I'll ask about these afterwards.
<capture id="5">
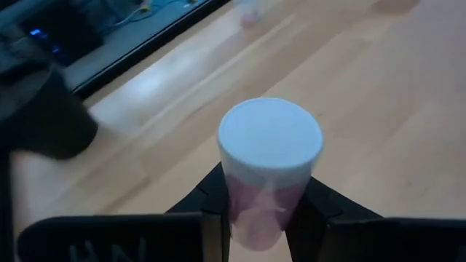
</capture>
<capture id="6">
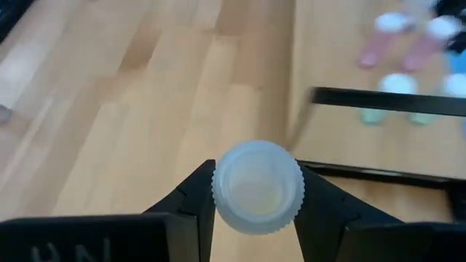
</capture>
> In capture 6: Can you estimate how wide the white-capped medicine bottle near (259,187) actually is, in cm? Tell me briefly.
Best guess: 3.2 centimeters.
